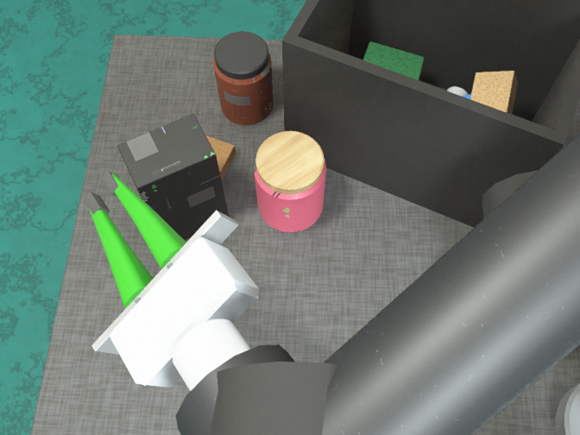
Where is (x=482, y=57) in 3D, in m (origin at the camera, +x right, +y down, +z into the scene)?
(0.247, -0.206, 0.837)

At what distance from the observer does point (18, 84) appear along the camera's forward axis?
1.927 m

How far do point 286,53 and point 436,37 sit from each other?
0.250 metres

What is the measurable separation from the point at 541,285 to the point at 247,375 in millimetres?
160

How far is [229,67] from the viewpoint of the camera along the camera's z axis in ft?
2.614

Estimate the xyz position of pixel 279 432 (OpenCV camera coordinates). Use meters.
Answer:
(-0.006, 0.111, 0.335)

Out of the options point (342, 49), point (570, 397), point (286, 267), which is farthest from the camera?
point (342, 49)

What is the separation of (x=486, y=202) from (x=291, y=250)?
267 mm

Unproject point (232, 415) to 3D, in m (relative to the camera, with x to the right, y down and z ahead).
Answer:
(-0.031, 0.107, 0.351)

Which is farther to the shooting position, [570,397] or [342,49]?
[342,49]

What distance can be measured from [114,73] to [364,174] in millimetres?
394

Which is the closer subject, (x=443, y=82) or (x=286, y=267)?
(x=286, y=267)

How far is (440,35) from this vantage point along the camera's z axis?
32.96 inches

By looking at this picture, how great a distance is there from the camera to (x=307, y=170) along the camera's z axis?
2.402ft

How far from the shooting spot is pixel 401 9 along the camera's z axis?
82.8 cm

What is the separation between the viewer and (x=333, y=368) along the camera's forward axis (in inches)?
13.86

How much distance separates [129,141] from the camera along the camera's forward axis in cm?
69.6

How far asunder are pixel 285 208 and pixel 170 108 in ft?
0.862

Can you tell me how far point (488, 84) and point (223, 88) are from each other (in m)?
0.327

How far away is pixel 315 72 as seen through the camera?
2.298 feet

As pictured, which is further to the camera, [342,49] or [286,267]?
[342,49]

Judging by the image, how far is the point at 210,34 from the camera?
2003 millimetres

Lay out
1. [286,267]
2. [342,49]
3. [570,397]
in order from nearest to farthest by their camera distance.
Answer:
[570,397]
[286,267]
[342,49]
